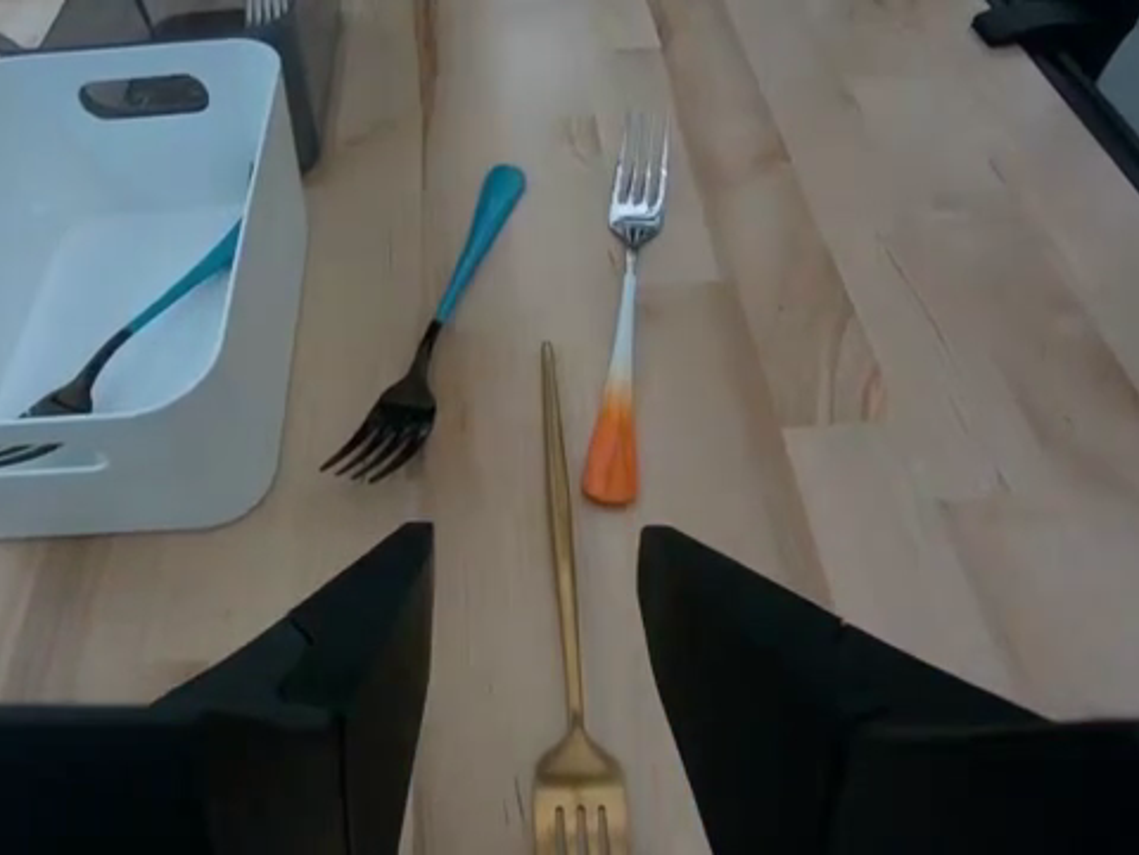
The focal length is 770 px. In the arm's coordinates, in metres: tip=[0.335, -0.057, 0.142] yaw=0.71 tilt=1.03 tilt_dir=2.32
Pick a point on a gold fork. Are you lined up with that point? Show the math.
Gold fork: pixel (577, 787)
Going straight down, the gripper lands at: (545, 816)
Gap right in the picture ≈ 0.011 m
Gap up in the picture ≈ 0.008 m
Picture right, in the arm's axes = (cos(yaw), sin(yaw)) = (cos(0.71), sin(0.71)) = (0.758, 0.652)
Picture up, in the arm's axes = (-sin(yaw), cos(yaw)) = (-0.652, 0.758)
Move = gap right × picture right + gap up × picture up = 0.011 × (0.758, 0.652) + 0.008 × (-0.652, 0.758) = (0.003, 0.013) m
Goal = tip + move = (0.335, -0.057) + (0.003, 0.013) = (0.338, -0.044) m
Length of the move = √(0.003² + 0.013²) = 0.013 m
Lined up (within 0.02 m)? 0.013 < 0.02, so yes
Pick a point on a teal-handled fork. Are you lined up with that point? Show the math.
Teal-handled fork: pixel (392, 435)
Going straight down, the gripper lands at: (545, 816)
Gap right in the picture ≈ -0.052 m
Gap up in the picture ≈ 0.134 m
Picture right, in the arm's axes = (cos(yaw), sin(yaw)) = (cos(0.71), sin(0.71)) = (0.758, 0.652)
Picture up, in the arm's axes = (-sin(yaw), cos(yaw)) = (-0.652, 0.758)
Move = gap right × picture right + gap up × picture up = -0.052 × (0.758, 0.652) + 0.134 × (-0.652, 0.758) = (-0.127, 0.068) m
Goal = tip + move = (0.335, -0.057) + (-0.127, 0.068) = (0.208, 0.011) m
Length of the move = √((-0.127)² + 0.068²) = 0.144 m
Lined up (within 0.02 m)? 0.144 ≥ 0.02, so no
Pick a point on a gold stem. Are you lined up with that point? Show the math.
Gold stem: pixel (561, 526)
Going straight down, the gripper lands at: (545, 816)
Gap right in the picture ≈ 0.011 m
Gap up in the picture ≈ 0.094 m
Picture right, in the arm's axes = (cos(yaw), sin(yaw)) = (cos(0.71), sin(0.71)) = (0.758, 0.652)
Picture up, in the arm's axes = (-sin(yaw), cos(yaw)) = (-0.652, 0.758)
Move = gap right × picture right + gap up × picture up = 0.011 × (0.758, 0.652) + 0.094 × (-0.652, 0.758) = (-0.053, 0.078) m
Goal = tip + move = (0.335, -0.057) + (-0.053, 0.078) = (0.282, 0.021) m
Length of the move = √((-0.053)² + 0.078²) = 0.094 m
Lined up (within 0.02 m)? 0.094 ≥ 0.02, so no
